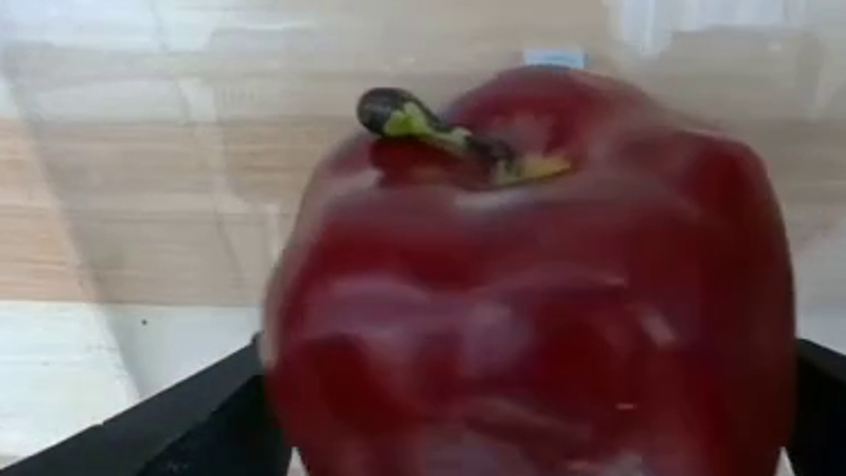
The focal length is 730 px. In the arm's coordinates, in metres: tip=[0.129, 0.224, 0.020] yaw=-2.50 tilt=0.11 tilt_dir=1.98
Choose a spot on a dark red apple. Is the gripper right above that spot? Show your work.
Dark red apple: pixel (530, 342)
Going straight down, the gripper lands at: (539, 369)
Error right in the picture ≈ -0.003 m
Error up in the picture ≈ 0.023 m
Picture right, in the arm's axes = (cos(yaw), sin(yaw)) = (cos(-2.50), sin(-2.50)) = (-0.801, -0.598)
Picture up, in the arm's axes = (-sin(yaw), cos(yaw)) = (0.598, -0.801)
Move = error right * picture right + error up * picture up = -0.003 * (-0.801, -0.598) + 0.023 * (0.598, -0.801) = (0.016, -0.017) m
Goal = tip + move = (0.129, 0.224) + (0.016, -0.017) = (0.145, 0.207) m
Length of the move = sqrt(0.016^2 + (-0.017)^2) = 0.023 m
Lined up (within 0.02 m)? 0.023 >= 0.02, so no
